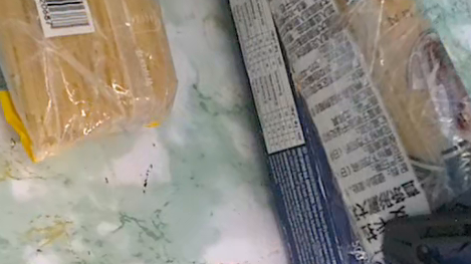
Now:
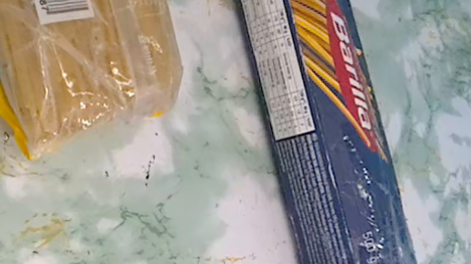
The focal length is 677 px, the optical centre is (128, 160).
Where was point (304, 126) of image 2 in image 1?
[295, 140]
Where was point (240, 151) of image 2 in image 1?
[234, 163]
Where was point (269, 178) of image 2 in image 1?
[262, 189]
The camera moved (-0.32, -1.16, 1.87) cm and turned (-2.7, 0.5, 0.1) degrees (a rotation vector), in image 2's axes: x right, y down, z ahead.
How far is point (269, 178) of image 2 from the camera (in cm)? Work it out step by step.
Match in image 1: (262, 189)
Lens distortion: small
Corrected for the turn = (262, 189) rotated by (2.7, -0.5, -0.1) degrees = (256, 157)
Disparity in y = 157 - 178 = -21 px
Pixels from centre = 157 - 160 = -3 px
Depth = (focal length * move down - pixels from centre * move ahead) / disparity = (677 * (-1.16) - (-3) * 1.87) / (-21) = (-785.32 - (-5.61)) / (-21) = -779.71 / (-21) = 37.1 cm
